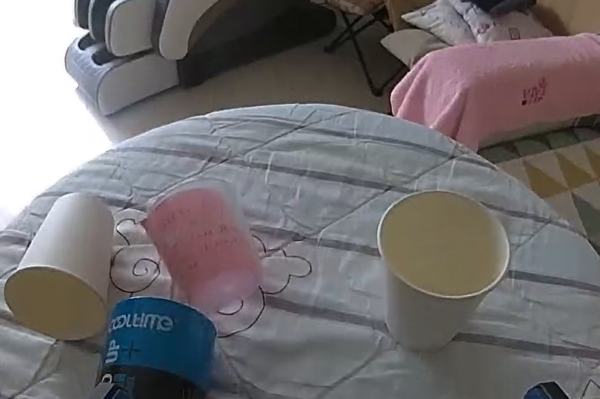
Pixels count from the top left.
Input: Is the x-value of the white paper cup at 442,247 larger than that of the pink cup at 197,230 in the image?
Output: Yes
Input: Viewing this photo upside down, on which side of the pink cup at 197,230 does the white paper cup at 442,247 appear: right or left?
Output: Left
